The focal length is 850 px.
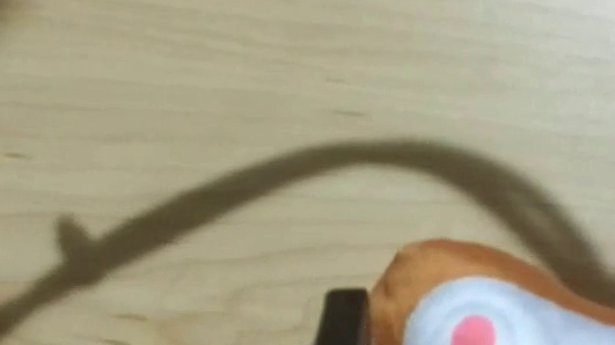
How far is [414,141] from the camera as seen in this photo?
22.2 centimetres

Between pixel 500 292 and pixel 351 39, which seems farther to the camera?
pixel 351 39

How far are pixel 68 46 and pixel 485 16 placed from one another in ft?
0.361

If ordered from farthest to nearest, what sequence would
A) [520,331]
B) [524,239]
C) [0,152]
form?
[0,152], [524,239], [520,331]

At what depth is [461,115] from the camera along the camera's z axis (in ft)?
0.723

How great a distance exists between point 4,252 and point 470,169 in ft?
0.415

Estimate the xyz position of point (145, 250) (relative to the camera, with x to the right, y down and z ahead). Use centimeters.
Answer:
(-4.2, 2.1, 23.5)

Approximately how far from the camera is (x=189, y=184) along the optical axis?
233 millimetres

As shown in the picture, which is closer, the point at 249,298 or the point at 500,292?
the point at 500,292

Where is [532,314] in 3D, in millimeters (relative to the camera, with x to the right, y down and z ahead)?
(46, 29, 168)

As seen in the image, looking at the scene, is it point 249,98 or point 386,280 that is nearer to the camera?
point 386,280

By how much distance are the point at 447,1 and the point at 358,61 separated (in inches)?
1.10

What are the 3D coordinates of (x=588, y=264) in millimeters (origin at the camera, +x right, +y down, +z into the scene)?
(73, 24, 213)

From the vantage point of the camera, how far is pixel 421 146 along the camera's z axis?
0.728 feet

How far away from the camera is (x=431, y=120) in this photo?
22.2 centimetres

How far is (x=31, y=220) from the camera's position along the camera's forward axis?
241 mm

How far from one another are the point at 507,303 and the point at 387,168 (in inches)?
2.52

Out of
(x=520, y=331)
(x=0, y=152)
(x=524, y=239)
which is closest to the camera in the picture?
(x=520, y=331)

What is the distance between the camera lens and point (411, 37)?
0.733ft

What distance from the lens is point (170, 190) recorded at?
0.767ft

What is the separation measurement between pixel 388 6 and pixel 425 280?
0.268ft

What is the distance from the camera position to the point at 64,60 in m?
0.240
